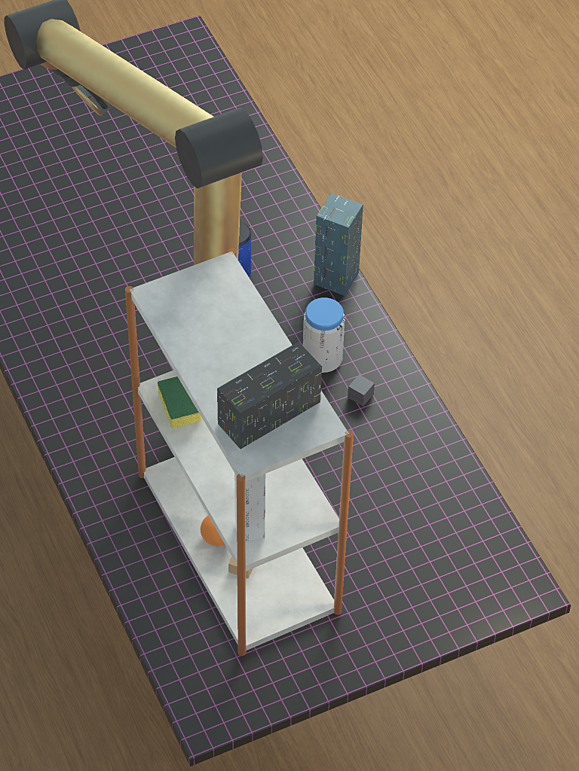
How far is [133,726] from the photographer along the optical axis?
439.1 cm

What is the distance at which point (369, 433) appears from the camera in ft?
13.348

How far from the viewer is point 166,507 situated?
3.936 metres

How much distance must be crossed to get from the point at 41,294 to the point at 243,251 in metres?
0.423

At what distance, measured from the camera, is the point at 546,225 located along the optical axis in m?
5.256

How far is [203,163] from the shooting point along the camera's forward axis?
3.440 meters

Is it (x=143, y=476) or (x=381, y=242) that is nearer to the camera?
(x=143, y=476)

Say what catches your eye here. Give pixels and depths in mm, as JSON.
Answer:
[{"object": "box", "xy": [338, 244], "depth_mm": 4161}, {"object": "jar", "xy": [324, 332], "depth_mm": 4052}]

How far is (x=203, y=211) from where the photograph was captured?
359.1cm

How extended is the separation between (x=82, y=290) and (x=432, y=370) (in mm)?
1045

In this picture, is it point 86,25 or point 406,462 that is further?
point 86,25

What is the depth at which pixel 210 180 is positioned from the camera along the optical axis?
3472mm

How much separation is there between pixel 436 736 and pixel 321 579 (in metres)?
0.708

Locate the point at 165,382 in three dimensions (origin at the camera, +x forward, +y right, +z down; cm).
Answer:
(373.4, -22.1, -0.5)

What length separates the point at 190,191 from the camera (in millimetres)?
4444

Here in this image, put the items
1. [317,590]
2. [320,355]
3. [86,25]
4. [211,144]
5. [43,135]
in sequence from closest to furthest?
1. [211,144]
2. [317,590]
3. [320,355]
4. [43,135]
5. [86,25]

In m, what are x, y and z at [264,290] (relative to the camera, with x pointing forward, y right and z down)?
(4.282, -0.052, -0.195)

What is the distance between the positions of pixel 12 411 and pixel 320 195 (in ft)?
3.276
